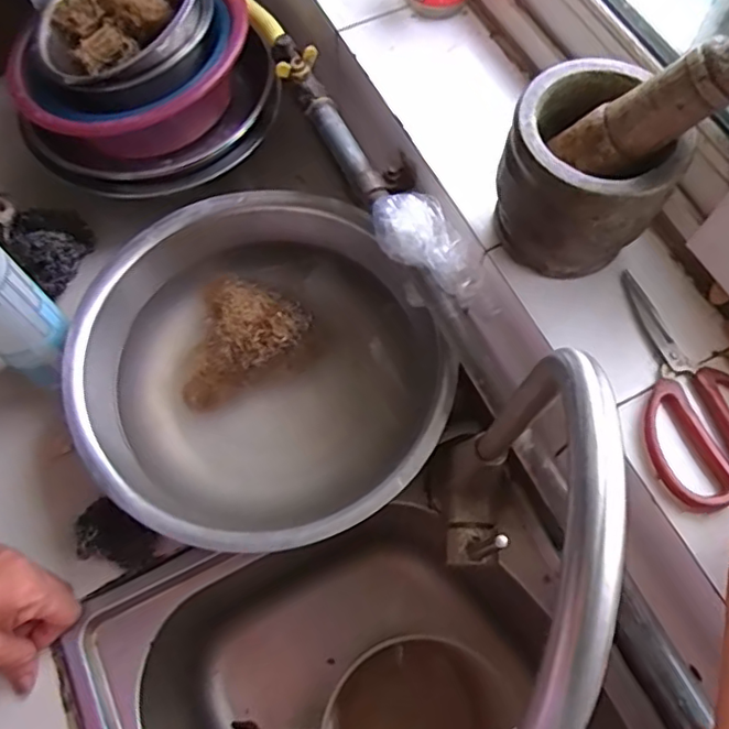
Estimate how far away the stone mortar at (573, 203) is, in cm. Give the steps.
Endpoints: (583, 58), (583, 276)
True size: about 14.6 cm
Size in pixels = 276 - 58 = 218 px
Focal length: about 630 px
Distance from the camera = focal length * true size / size in pixels = 630 * 14.6 / 218 = 42.2 cm
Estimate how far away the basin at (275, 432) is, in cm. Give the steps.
Endpoints: (62, 369), (458, 369)
True size: about 35.3 cm
Size in pixels = 458 - 62 = 396 px
Distance from the camera = focal length * true size / size in pixels = 630 * 35.3 / 396 = 56.2 cm
